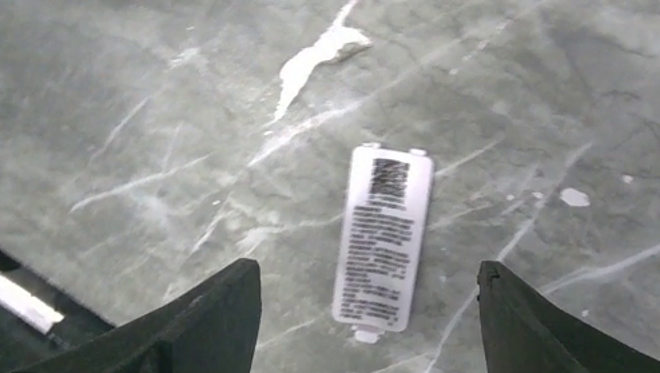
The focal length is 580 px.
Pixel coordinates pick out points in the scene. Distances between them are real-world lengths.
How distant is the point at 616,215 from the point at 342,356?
0.326 feet

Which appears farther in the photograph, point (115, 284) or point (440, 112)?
point (115, 284)

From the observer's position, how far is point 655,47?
14.7 centimetres

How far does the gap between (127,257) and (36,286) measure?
0.040m

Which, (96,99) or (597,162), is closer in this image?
(597,162)

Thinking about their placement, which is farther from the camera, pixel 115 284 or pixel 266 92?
pixel 115 284

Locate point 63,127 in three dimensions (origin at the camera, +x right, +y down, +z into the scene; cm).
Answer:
(-8.4, -1.9, 19.4)

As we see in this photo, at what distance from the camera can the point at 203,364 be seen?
10.6 cm

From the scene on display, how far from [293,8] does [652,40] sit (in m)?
0.098

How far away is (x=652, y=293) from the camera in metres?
0.166

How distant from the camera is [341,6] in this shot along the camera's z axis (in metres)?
0.162

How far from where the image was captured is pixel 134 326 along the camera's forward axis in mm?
102

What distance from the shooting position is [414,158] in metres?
0.170

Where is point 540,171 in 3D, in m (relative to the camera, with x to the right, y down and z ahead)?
(0.061, -0.004, 0.163)

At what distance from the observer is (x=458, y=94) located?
16.2 cm

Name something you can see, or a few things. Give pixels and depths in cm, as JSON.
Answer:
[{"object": "small white labelled plate", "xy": [384, 238], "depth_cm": 18.0}]

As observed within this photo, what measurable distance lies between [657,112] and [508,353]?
0.089 metres

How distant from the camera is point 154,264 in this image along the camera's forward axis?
7.94 inches
